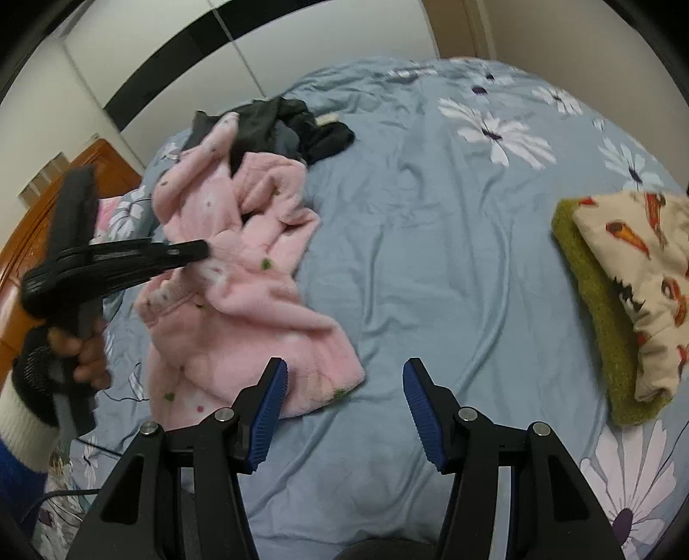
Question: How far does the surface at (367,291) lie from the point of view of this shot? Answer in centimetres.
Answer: 28.1 cm

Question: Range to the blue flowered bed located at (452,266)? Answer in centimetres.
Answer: 25.9 cm

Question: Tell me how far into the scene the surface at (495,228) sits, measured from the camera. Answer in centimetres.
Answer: 26.1 cm

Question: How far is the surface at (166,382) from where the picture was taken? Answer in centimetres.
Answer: 23.2 cm

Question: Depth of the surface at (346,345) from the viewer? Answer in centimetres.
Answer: 24.6 cm

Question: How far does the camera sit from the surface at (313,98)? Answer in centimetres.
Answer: 61.3 cm

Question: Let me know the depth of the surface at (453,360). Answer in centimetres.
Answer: 22.2 cm

